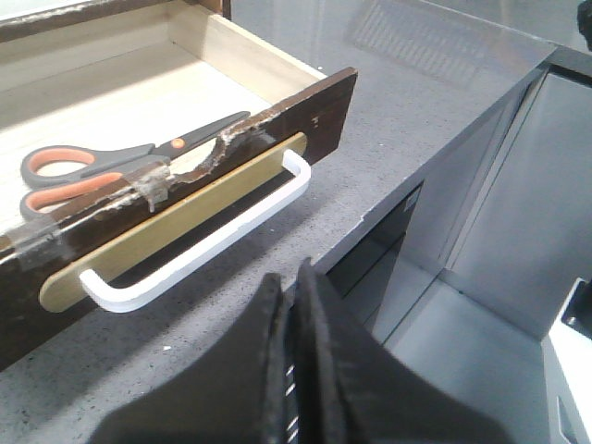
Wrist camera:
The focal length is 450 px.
> Let me know the depth of the open drawer located at (231, 170). Tell me briefly.
Maybe 28.7 centimeters.
> Estimate, in the real 3D scene, the distance from the open drawer located at (231, 170) to the scissors located at (102, 166). Tell me briefly.
Estimated: 10.2 centimeters.
> What's the straight distance from the white handle located at (212, 246) over to the spot at (432, 330)? Tell me briefly.
About 121.9 centimeters, straight-line.
> whats closer to the camera the scissors located at (102, 166) or the white handle located at (212, 246)
Tell me briefly.
Pretty sure it's the white handle.
> Depth ordering question: the spot at (437, 267) in front of the spot at (171, 341) relative to the camera? (Y/N)
N.
> Distance of the spot at (339, 147) from the lens? Tell me briefly.
I'd estimate 57.7 centimeters.
> depth of the spot at (266, 318)
Tell me briefly.
It's 9.0 centimeters away.
> What's the camera depth reading for the spot at (102, 102)? Tell me briefly.
38.6 centimeters or so.
